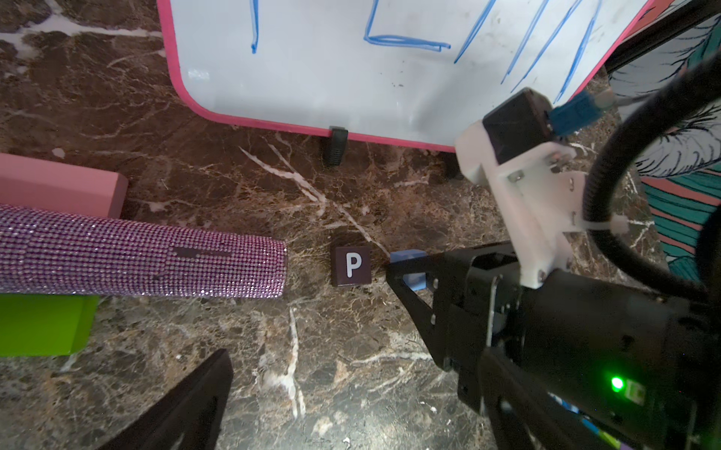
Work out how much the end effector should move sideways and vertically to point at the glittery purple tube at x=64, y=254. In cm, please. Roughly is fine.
left: 14 cm; up: 2 cm

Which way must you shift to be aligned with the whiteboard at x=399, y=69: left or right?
right

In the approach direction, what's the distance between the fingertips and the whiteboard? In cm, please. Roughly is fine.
approximately 15 cm

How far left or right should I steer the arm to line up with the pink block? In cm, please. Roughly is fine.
left: 17 cm

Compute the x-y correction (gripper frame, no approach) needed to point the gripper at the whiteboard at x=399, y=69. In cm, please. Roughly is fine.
right: 3 cm; up: 10 cm

